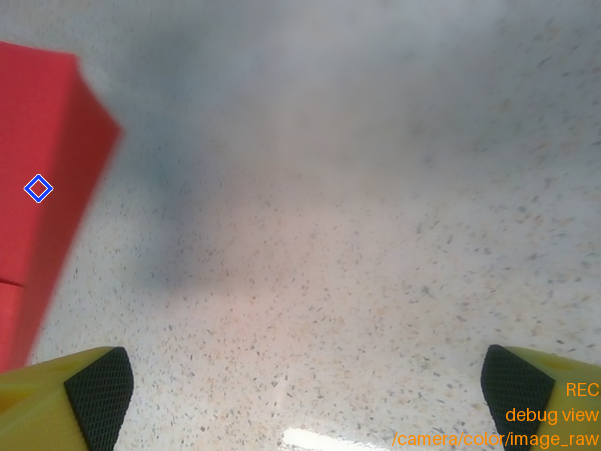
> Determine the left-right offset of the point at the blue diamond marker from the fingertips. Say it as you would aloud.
one hundred nine millimetres to the left
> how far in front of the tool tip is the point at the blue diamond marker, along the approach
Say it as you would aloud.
seventy-one millimetres
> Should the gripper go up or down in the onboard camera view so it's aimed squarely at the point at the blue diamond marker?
up
